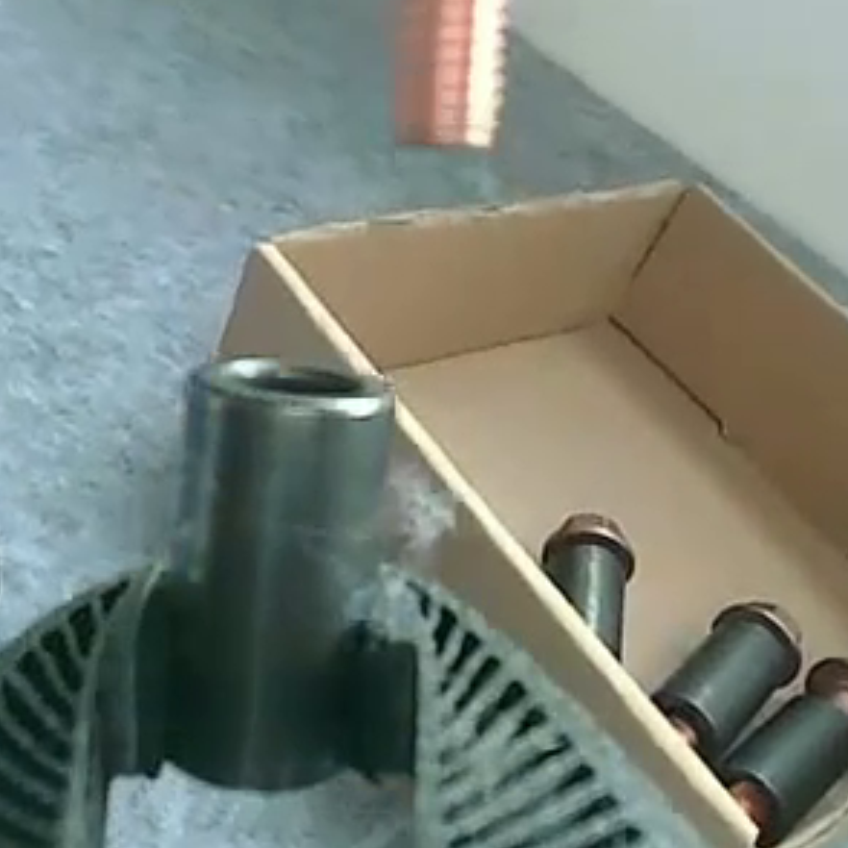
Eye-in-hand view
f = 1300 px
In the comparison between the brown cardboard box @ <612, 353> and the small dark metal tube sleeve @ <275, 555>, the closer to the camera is the small dark metal tube sleeve.
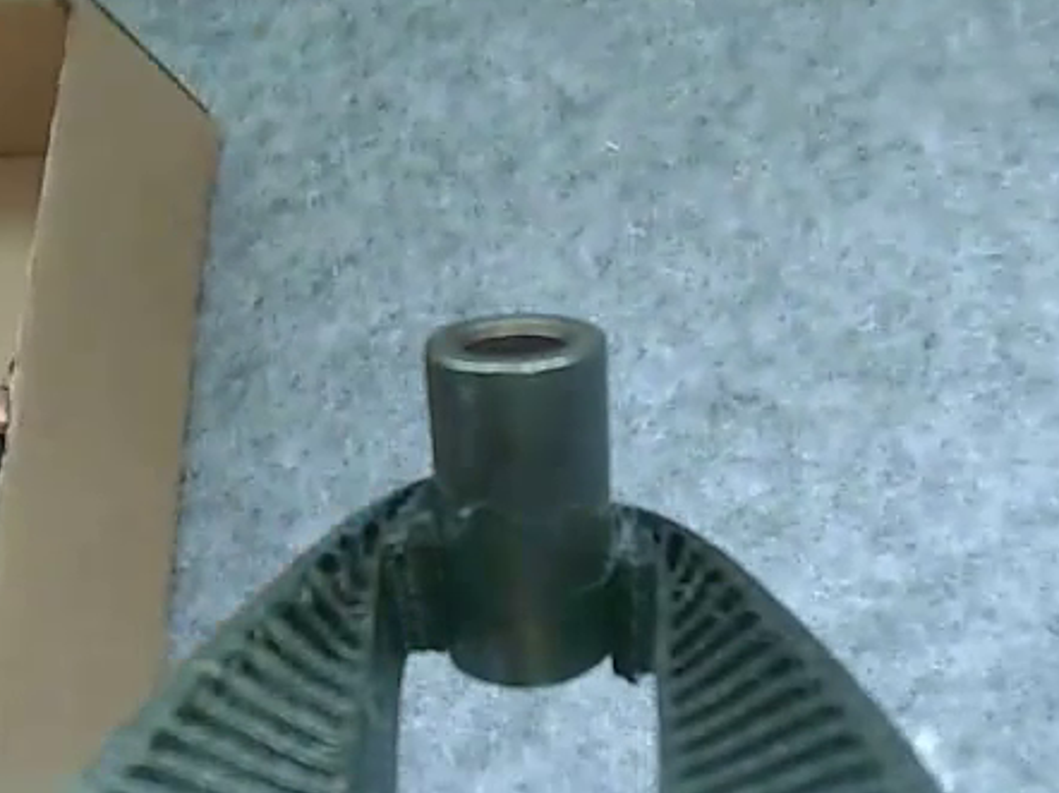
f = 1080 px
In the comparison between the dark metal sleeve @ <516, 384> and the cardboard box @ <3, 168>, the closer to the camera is the dark metal sleeve.
